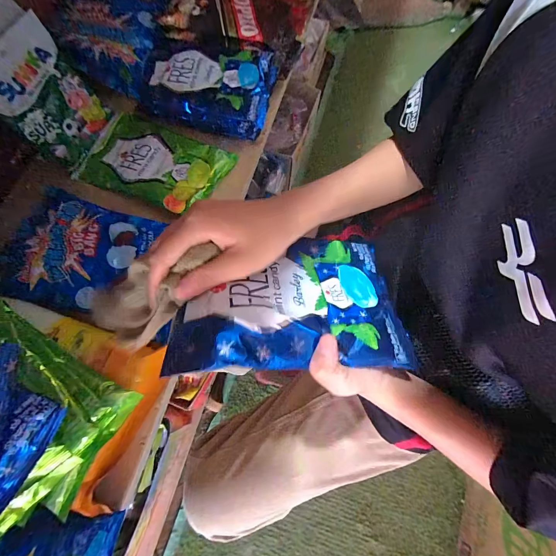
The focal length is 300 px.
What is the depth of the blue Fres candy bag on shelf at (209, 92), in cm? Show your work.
Endpoints: (141, 91), (272, 91)
True span: about 20.9 cm
Apparent span = 272 - 141 = 131 px
Depth = focal length * true span / apparent span = 300 * 20.9 / 131 = 47.9 cm
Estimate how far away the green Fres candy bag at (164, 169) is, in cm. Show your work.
Endpoints: (95, 141), (216, 187)
True span: about 20.2 cm
Apparent span = sqrt((216 - 95)^2 + (187 - 141)^2) = 129 px
Depth = focal length * true span / apparent span = 300 * 20.2 / 129 = 47.0 cm
